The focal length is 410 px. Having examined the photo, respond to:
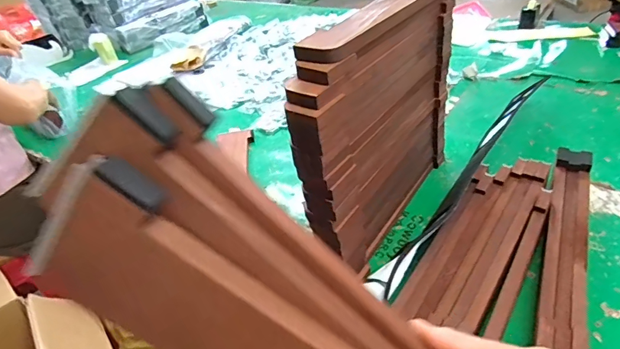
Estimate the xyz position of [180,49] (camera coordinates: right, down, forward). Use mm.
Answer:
(-440, -429, 1404)

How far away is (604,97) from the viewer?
86.1cm

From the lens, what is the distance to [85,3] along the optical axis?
5.001 feet

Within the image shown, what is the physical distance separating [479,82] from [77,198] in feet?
3.311

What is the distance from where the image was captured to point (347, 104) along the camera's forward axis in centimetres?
43.3

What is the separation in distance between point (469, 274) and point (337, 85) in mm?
291

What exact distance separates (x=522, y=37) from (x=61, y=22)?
170.0 cm

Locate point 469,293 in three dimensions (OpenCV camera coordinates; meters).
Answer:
(0.192, 0.142, 0.489)

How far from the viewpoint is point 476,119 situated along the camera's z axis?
0.876 meters

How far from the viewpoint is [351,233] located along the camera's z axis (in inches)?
19.62

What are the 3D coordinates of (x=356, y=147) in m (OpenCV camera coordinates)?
(0.055, -0.032, 0.471)

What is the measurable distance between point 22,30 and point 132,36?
851 mm

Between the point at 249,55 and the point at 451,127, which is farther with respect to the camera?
the point at 249,55

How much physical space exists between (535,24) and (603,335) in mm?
1068

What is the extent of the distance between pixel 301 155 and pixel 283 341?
25.5 cm

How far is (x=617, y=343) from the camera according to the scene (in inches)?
18.11

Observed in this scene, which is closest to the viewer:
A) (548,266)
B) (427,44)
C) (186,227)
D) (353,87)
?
(186,227)

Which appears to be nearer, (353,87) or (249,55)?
(353,87)

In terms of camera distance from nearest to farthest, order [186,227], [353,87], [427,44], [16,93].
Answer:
1. [186,227]
2. [353,87]
3. [427,44]
4. [16,93]

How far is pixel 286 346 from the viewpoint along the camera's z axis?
0.680 ft

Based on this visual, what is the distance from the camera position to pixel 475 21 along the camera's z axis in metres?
1.378

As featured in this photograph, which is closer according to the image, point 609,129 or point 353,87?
point 353,87

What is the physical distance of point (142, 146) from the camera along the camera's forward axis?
200mm
